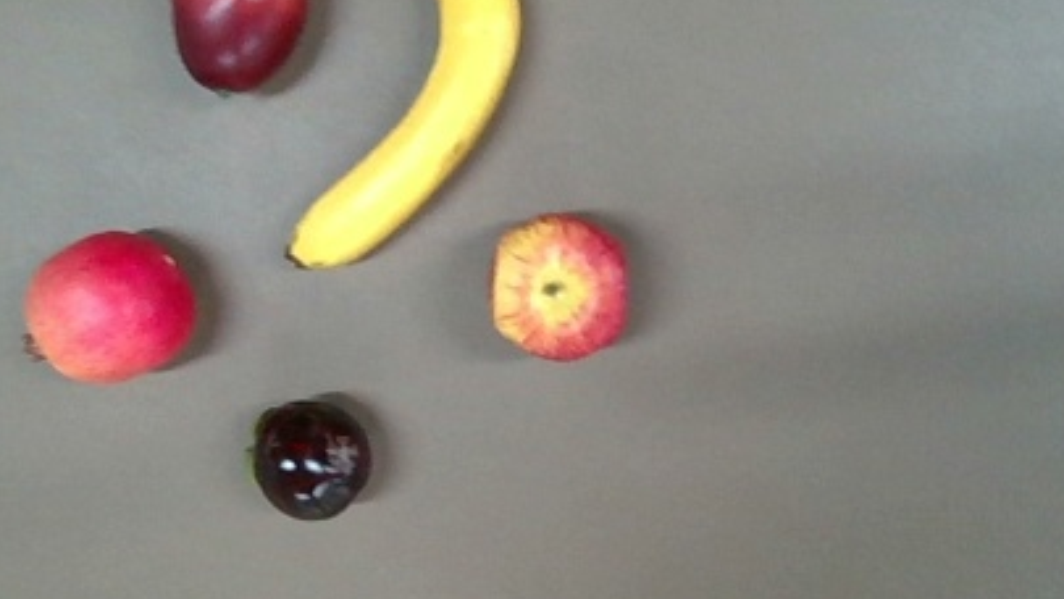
- Want the dark fruit at (311, 455) farther from the image centre? Push it from which side, right or left?
- right
- Cropping away the lower part of the picture bit by bit, which of the banana at (398, 174) or the dark fruit at (311, 455) is the last to remain?
- the banana
- Suppose the apple at (563, 266) gets carried past the banana at (398, 174) to its far side. Would it go right or left across the image?
- left
- Suppose the robot picks up the apple at (563, 266), then the banana at (398, 174). Which way does its hand move between the picks, left or right?
- left
